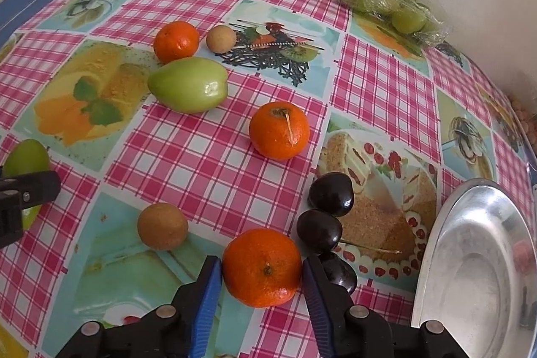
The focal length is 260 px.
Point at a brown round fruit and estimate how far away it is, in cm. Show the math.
Position in the image: (161, 223)
Endpoints: (162, 202), (162, 250)
Size in pixels = 250 - 202 = 48 px
Real size ≈ 2.4 cm
Depth = focal length × real size / size in pixels = 260 × 2.4 / 48 = 13.0 cm
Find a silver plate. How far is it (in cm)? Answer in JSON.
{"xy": [470, 286], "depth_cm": 16.3}
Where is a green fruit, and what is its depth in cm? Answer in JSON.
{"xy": [191, 84], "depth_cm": 14.5}
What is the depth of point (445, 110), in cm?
23.1
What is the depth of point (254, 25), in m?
0.22
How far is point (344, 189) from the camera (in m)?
0.15
